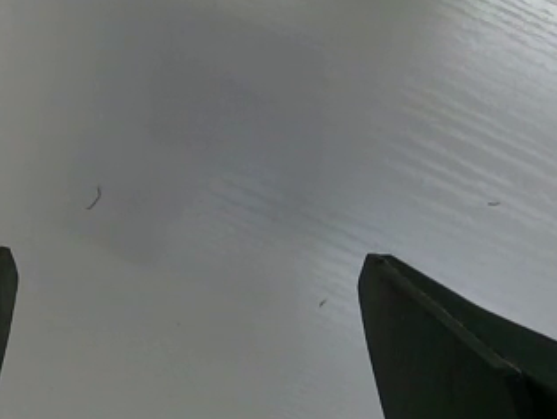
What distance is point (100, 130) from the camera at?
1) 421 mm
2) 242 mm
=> 2
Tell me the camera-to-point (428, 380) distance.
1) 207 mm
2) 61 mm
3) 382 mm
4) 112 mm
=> 4
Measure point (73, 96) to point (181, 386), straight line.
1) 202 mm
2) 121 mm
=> 2
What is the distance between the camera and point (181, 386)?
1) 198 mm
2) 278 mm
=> 2
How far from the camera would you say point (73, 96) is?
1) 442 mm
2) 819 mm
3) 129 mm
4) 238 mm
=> 4
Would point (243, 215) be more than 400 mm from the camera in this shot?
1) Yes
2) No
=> 2
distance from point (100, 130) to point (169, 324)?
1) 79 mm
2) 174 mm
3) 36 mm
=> 1
